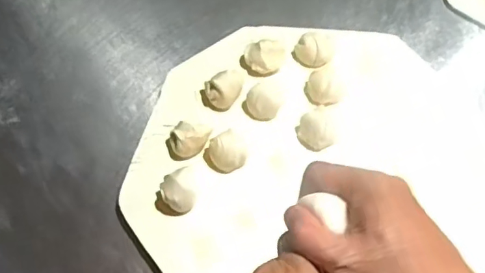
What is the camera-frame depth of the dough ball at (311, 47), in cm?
65.1
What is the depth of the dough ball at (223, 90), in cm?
61.9
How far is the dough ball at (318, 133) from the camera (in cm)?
59.8
